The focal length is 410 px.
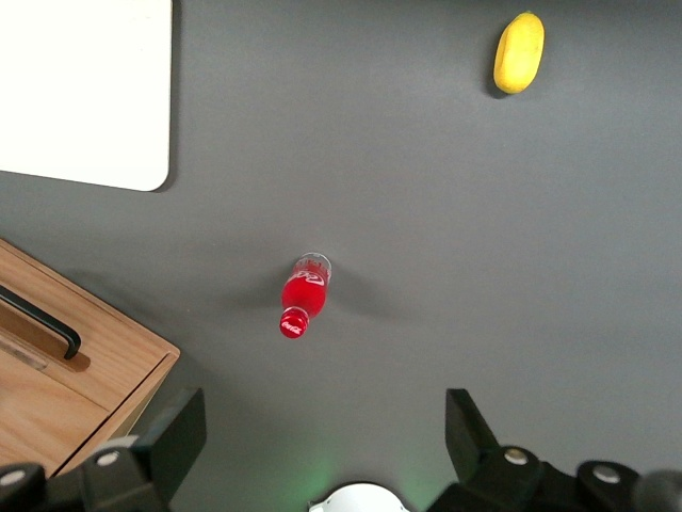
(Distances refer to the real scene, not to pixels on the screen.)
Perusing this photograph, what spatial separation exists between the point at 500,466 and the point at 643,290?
65.3 cm

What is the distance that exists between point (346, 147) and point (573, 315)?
1.379 feet

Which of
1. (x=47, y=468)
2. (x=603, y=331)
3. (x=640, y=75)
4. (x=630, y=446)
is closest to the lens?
(x=47, y=468)

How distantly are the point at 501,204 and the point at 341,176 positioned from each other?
0.23 meters

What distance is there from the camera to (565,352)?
634 mm

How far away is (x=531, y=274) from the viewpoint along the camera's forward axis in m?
0.60

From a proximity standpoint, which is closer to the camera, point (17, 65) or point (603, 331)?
point (17, 65)

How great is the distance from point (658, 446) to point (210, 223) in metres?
0.81

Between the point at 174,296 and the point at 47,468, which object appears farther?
the point at 174,296

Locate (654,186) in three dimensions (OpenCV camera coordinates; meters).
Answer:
(0.425, -0.097, 0.559)

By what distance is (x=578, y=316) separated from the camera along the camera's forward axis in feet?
2.02

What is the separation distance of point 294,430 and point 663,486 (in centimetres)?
65.1

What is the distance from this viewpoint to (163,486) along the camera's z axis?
112 millimetres

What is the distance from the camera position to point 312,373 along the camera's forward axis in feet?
2.13

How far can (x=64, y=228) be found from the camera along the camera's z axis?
58.7 centimetres

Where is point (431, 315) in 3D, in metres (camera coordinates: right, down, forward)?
(0.128, 0.088, 0.618)

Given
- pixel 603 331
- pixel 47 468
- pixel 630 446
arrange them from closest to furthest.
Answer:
pixel 47 468 < pixel 603 331 < pixel 630 446

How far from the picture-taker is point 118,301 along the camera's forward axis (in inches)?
24.40

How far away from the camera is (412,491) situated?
2.357 feet

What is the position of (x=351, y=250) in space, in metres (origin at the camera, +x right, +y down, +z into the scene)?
(0.008, -0.009, 0.590)

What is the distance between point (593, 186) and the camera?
22.03 inches

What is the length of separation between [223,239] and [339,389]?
11.76 inches
